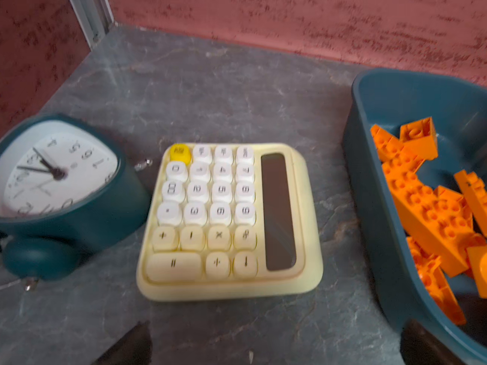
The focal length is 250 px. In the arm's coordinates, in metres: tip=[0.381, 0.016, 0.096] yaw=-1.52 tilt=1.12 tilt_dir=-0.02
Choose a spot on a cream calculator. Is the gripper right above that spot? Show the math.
Cream calculator: pixel (230, 220)
Where the gripper would land: (258, 358)
Gap right in the picture ≈ -0.025 m
Gap up in the picture ≈ 0.079 m
Picture right, in the arm's axes = (cos(yaw), sin(yaw)) = (cos(-1.52), sin(-1.52)) = (0.051, -0.999)
Picture up, in the arm's axes = (-sin(yaw), cos(yaw)) = (0.999, 0.051)
Move = gap right · picture right + gap up · picture up = -0.025 · (0.051, -0.999) + 0.079 · (0.999, 0.051) = (0.078, 0.029) m
New position = tip + move = (0.381, 0.016) + (0.078, 0.029) = (0.459, 0.045) m
Distance to move = √(0.078² + 0.029²) = 0.083 m
Lined up (within 0.02 m)? 0.083 ≥ 0.02, so no
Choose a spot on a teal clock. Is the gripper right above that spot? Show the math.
Teal clock: pixel (51, 186)
Where the gripper would land: (258, 358)
Gap right in the picture ≈ -0.137 m
Gap up in the picture ≈ 0.082 m
Picture right, in the arm's axes = (cos(yaw), sin(yaw)) = (cos(-1.52), sin(-1.52)) = (0.051, -0.999)
Picture up, in the arm's axes = (-sin(yaw), cos(yaw)) = (0.999, 0.051)
Move = gap right · picture right + gap up · picture up = -0.137 · (0.051, -0.999) + 0.082 · (0.999, 0.051) = (0.075, 0.141) m
New position = tip + move = (0.381, 0.016) + (0.075, 0.141) = (0.456, 0.157) m
Distance to move = √(0.075² + 0.141²) = 0.160 m
Lined up (within 0.02 m)? 0.160 ≥ 0.02, so no
